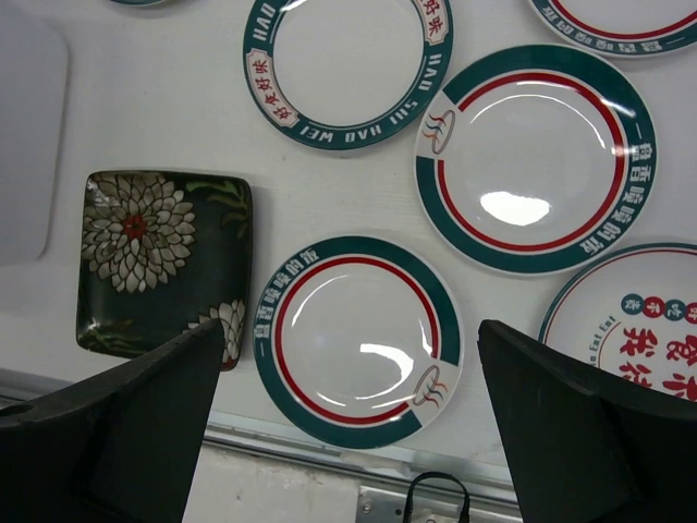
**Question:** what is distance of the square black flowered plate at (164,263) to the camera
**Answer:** Approx. 43.5 centimeters

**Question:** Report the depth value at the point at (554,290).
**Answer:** Approx. 37.5 centimeters

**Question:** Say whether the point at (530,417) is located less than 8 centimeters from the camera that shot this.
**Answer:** No

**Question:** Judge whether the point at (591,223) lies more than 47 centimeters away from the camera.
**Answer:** No

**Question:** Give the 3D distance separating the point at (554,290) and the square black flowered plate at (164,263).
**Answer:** Approx. 37.5 centimeters

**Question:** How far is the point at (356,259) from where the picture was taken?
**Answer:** Approx. 40.4 centimeters

